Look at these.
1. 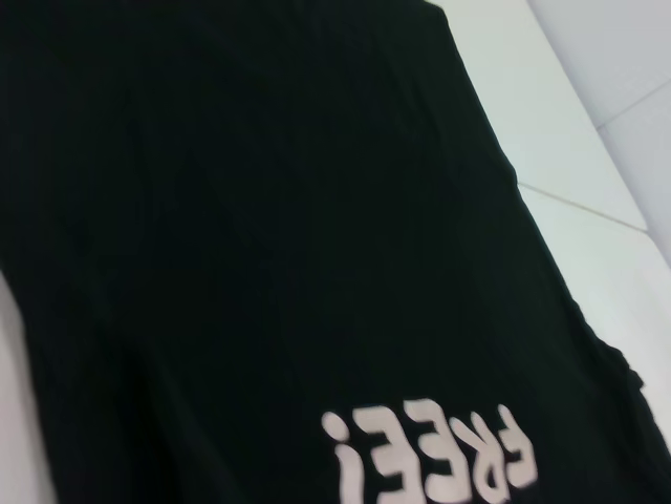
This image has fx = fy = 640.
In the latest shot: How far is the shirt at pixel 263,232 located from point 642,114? 82.0 centimetres.
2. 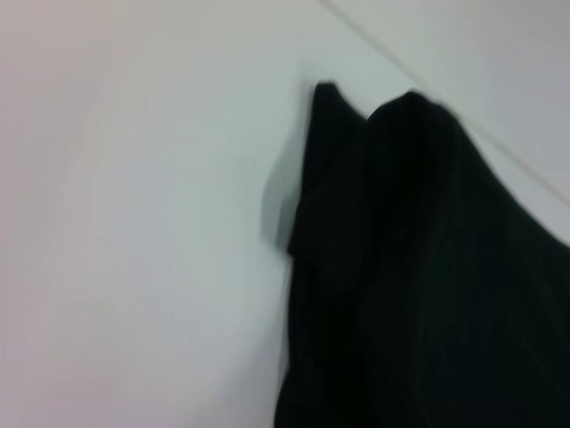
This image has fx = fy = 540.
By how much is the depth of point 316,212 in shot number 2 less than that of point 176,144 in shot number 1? 6.8 centimetres.
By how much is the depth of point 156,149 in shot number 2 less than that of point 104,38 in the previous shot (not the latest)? 10.7 centimetres.
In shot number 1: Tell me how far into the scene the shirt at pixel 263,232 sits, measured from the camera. 33.8 centimetres.
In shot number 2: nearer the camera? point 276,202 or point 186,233 Point 186,233.
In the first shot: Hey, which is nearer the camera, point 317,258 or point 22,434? Point 22,434.
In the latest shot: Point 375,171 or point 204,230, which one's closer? Point 204,230.
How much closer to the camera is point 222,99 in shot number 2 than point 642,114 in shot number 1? 70.1 centimetres.
